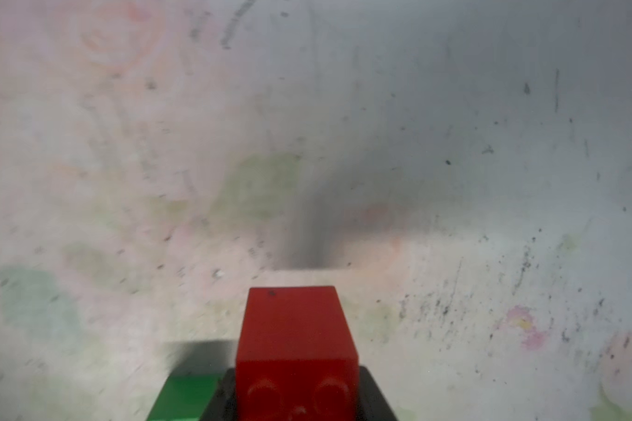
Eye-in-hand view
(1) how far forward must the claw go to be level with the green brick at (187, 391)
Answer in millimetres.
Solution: 33 mm
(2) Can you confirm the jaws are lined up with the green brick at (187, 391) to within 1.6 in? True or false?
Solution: false
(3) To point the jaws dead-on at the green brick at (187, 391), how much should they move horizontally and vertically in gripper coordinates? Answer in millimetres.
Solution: left: 50 mm; down: 55 mm
